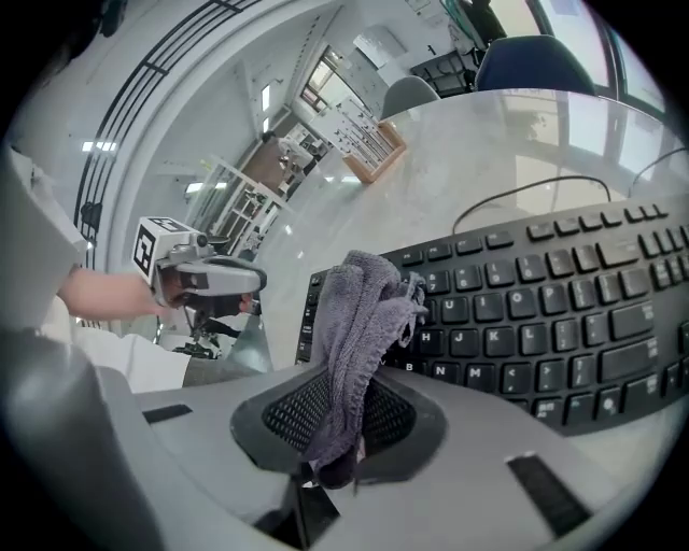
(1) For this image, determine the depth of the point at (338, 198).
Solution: 322 mm
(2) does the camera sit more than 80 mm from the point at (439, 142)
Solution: yes
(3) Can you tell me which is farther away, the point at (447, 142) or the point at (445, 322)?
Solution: the point at (447, 142)
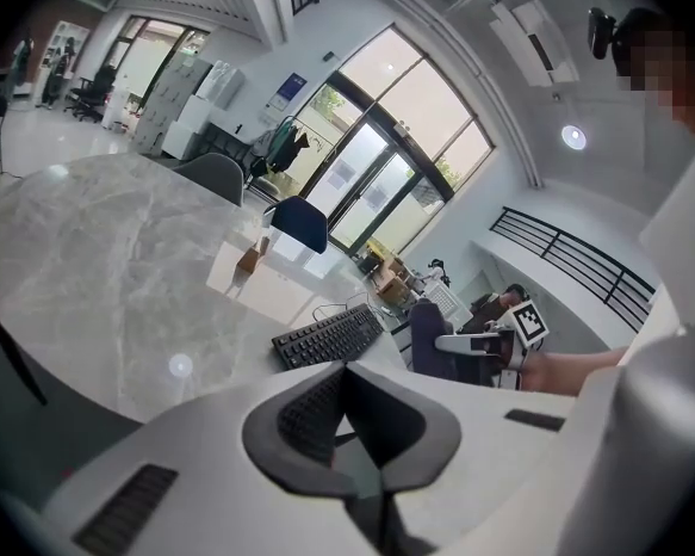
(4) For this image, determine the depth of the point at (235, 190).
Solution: 777 mm
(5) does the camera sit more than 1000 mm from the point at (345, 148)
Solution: yes
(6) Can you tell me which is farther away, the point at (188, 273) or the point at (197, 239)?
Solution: the point at (197, 239)
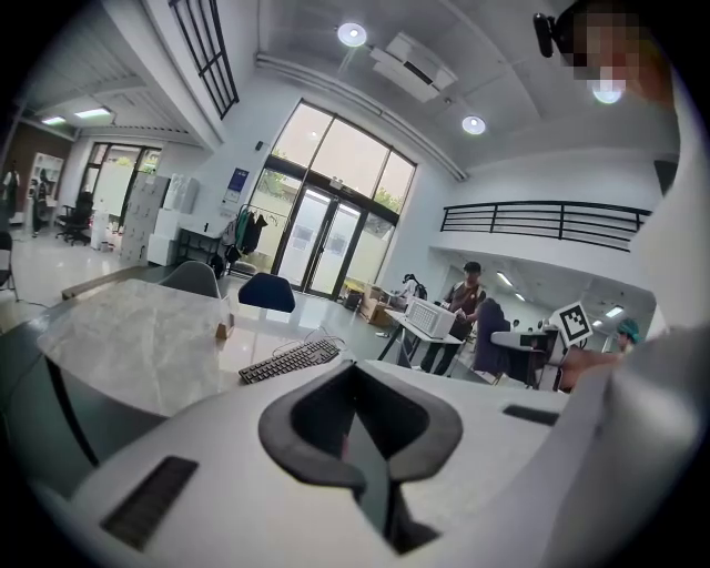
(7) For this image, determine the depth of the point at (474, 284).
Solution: 1907 mm
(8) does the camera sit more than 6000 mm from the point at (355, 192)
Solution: no
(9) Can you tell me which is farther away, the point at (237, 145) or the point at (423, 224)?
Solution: the point at (423, 224)
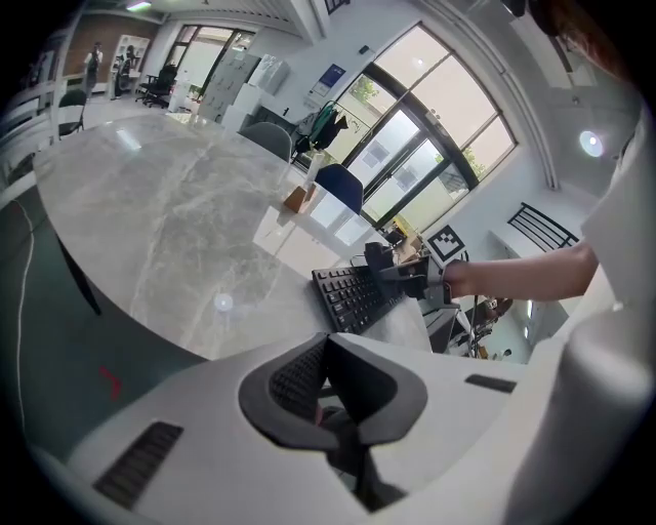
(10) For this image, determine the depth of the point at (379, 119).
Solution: 2336 mm
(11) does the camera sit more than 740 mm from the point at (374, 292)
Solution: no
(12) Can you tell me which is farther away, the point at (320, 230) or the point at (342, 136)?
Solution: the point at (342, 136)
